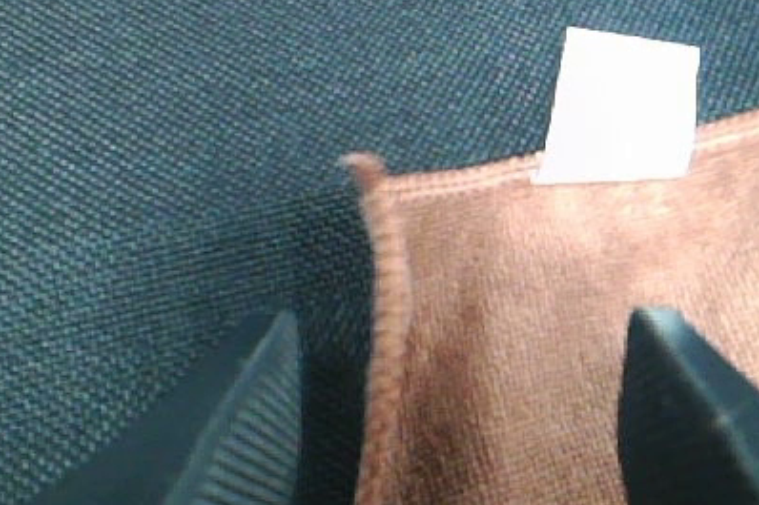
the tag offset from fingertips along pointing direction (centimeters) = 7.3
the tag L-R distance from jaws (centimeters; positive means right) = 3.3
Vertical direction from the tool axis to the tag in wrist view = up
